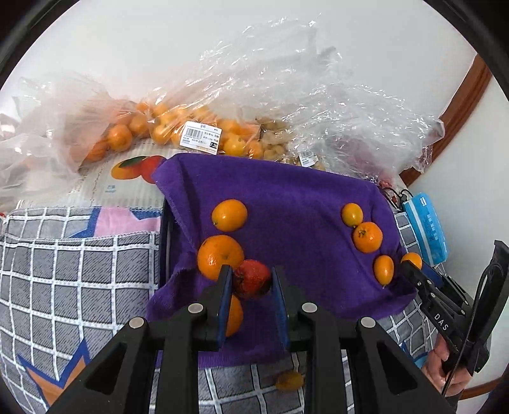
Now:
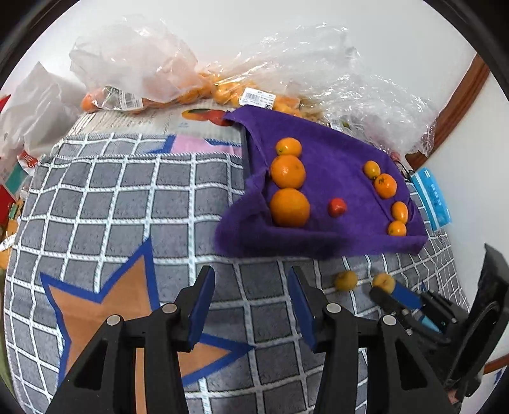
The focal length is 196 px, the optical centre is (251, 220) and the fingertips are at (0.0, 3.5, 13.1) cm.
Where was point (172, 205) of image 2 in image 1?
[97, 307]
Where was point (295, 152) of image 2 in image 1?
[235, 221]
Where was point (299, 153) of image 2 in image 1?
[242, 220]
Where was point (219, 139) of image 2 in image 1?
[147, 206]
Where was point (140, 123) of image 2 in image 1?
[72, 189]
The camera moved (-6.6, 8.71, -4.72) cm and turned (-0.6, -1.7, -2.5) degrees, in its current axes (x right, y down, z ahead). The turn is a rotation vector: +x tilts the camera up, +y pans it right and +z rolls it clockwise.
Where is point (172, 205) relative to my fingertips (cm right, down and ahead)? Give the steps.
Match in image 1: (97, 307)
Lens distortion: too large to triangulate
Depth ≈ 17.8 cm
Right of the camera ≈ -7.6 cm
Down from the camera ≈ -1.5 cm
Offset = (right, down, depth) - fingertips = (-7.6, -1.5, 17.8) - (0.0, 3.5, 13.1) = (-7.6, -5.0, 4.7) cm
Is that point where the fingertips would close? no
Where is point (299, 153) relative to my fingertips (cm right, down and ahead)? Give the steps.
Match in image 1: (242, 220)
Lens distortion: too large to triangulate
Depth ≈ 24.2 cm
Right of the camera ≈ 6.3 cm
Down from the camera ≈ -8.9 cm
Offset = (right, down, depth) - fingertips = (6.3, -8.9, 24.2) - (0.0, 3.5, 13.1) = (6.3, -12.4, 11.1) cm
Is that point where the fingertips would close? no
